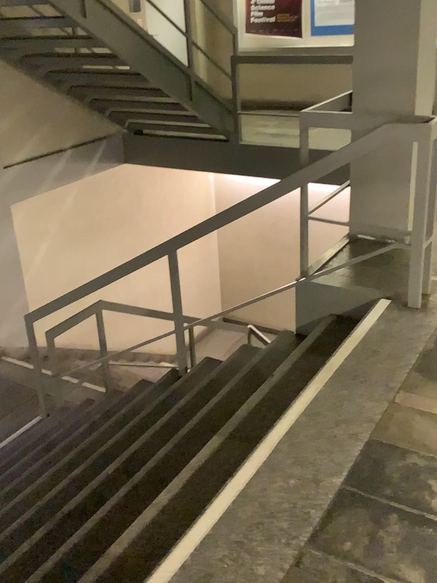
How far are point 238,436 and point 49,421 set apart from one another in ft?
8.99

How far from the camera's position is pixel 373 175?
12.9 ft

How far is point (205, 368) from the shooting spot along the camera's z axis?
3.84 m

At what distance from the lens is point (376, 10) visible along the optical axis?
344 centimetres

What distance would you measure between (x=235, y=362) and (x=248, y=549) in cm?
175

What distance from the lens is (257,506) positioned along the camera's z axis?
2053 millimetres

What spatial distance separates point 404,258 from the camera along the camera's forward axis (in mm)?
3273

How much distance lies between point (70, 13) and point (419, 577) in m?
4.35

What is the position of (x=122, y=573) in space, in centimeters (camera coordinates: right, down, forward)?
(-29, 85, 203)

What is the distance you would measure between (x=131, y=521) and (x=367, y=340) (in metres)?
1.30

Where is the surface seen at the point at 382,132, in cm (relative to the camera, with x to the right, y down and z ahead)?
(78, -75, 303)

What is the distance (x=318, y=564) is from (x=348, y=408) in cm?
76

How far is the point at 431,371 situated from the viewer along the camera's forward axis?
2.67 meters

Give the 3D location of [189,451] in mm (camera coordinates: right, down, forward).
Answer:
(-117, 656, 2728)

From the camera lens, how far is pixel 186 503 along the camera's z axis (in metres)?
2.28

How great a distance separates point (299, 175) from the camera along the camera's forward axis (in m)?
3.36

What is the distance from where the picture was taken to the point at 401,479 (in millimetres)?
2118
